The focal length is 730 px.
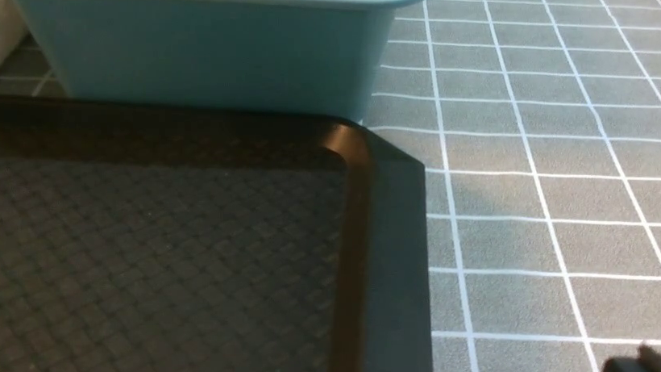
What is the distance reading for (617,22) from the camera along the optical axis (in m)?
0.582

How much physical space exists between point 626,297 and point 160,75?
0.262 m

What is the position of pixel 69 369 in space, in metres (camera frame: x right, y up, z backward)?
(-0.099, -0.070, -0.285)

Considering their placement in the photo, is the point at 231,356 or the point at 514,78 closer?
the point at 231,356

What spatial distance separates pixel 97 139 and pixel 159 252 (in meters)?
0.100

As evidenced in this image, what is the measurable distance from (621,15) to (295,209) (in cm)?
37.6

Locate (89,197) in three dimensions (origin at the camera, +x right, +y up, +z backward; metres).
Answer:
(-0.118, -0.006, -0.371)

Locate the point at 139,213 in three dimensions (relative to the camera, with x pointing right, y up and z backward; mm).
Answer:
(-92, -14, -363)

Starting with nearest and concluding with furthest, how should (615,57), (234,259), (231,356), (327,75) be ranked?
(231,356), (234,259), (327,75), (615,57)

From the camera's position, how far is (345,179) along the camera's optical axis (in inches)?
15.33

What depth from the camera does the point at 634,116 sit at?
1.515 feet

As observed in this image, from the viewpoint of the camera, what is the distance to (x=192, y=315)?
30.9cm

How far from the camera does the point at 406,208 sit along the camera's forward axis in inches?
12.83

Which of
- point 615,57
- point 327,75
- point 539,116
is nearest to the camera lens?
point 327,75

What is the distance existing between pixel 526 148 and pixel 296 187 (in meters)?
0.144

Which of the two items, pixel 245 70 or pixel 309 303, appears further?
pixel 245 70

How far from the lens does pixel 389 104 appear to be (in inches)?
18.27

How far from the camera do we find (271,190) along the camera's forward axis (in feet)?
1.248

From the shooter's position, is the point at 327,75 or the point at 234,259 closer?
the point at 234,259

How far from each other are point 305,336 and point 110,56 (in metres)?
0.188

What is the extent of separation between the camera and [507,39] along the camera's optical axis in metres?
0.550

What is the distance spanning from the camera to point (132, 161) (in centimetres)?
39.7

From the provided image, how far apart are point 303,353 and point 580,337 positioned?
0.120 meters
